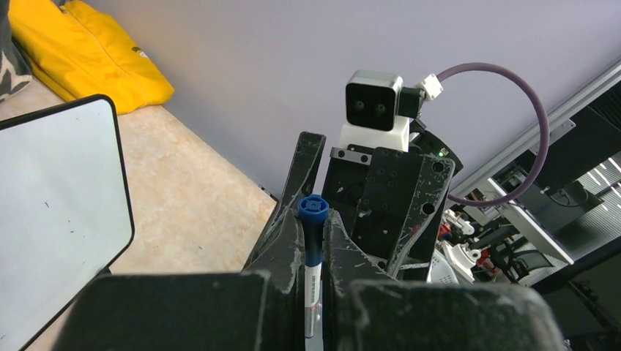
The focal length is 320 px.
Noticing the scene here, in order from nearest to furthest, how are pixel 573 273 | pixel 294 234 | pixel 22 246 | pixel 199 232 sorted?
pixel 294 234
pixel 22 246
pixel 199 232
pixel 573 273

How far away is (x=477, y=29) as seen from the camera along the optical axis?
26.05 inches

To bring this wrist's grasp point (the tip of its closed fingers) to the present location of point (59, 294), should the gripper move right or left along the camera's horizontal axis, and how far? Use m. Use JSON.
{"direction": "left", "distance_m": 0.027}

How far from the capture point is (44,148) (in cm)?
28.0

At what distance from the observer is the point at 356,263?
0.088m

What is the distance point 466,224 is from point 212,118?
1.122m

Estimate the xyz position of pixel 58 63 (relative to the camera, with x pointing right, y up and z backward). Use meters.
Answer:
(-0.455, 0.199, -0.553)

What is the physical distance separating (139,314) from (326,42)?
758 millimetres

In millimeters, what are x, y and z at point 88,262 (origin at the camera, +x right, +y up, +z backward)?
(-261, -99, -359)

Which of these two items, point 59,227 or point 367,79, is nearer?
point 367,79

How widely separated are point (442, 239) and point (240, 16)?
1.237 meters

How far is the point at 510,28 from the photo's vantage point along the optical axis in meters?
0.652

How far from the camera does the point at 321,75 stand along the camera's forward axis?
751 millimetres

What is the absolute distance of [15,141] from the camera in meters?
0.254

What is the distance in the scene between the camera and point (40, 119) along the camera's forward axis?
10.70 inches

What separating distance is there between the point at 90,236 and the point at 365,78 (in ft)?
1.140

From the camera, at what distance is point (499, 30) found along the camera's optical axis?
2.153 feet

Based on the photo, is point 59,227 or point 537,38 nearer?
point 59,227

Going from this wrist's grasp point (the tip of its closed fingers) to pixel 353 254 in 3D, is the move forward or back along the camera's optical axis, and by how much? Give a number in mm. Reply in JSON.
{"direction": "back", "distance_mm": 55}

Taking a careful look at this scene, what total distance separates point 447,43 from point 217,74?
1.776ft

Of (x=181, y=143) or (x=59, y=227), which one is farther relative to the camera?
(x=181, y=143)

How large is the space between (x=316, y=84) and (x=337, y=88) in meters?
0.050

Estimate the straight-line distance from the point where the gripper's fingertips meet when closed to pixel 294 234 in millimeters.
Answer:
37

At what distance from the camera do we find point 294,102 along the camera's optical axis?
2.576 feet

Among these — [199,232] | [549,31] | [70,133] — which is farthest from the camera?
[549,31]

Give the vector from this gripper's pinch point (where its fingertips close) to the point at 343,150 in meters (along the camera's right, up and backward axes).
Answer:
(0.023, 0.040, -0.116)

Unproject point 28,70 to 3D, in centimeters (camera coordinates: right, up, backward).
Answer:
(-46.2, 17.0, -50.5)
